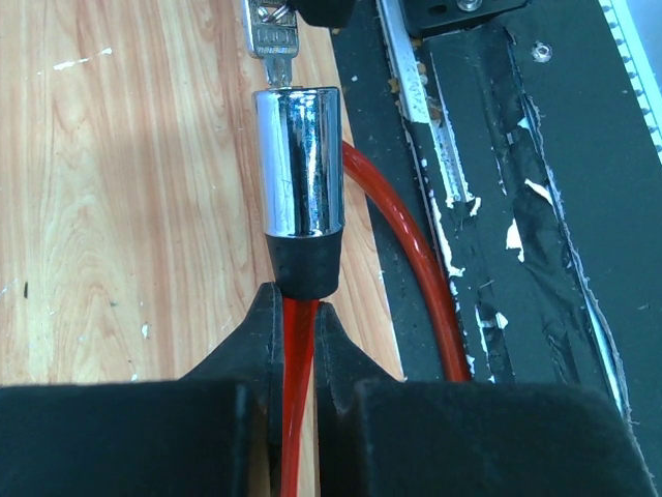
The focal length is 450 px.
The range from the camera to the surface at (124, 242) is 0.26 metres.
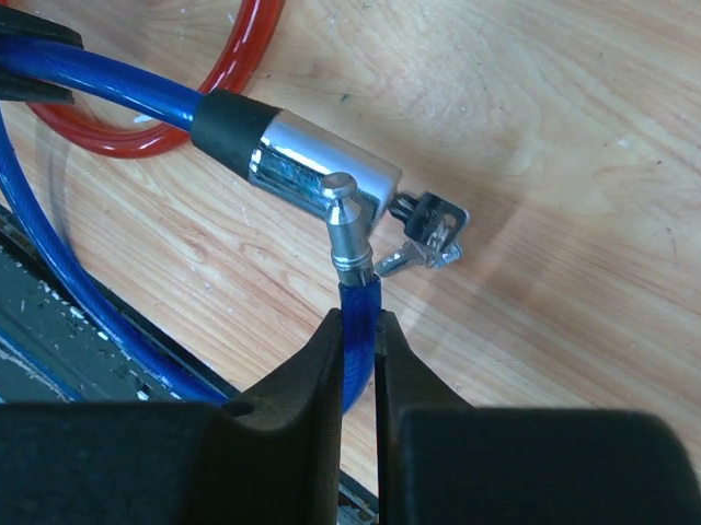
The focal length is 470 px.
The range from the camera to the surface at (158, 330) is 0.26 metres.
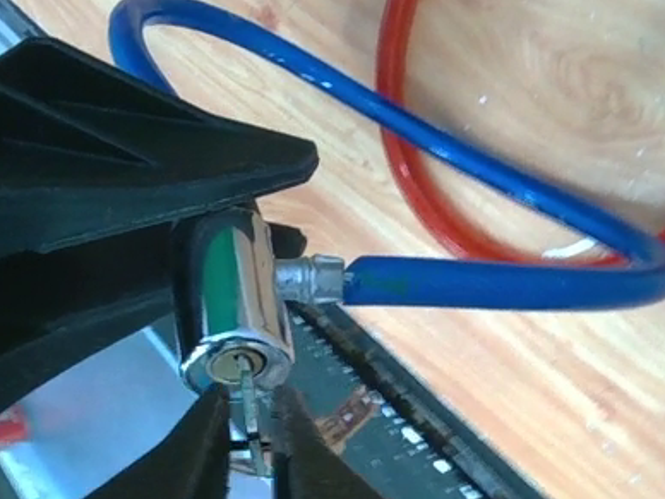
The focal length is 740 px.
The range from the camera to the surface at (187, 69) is 0.47 metres.
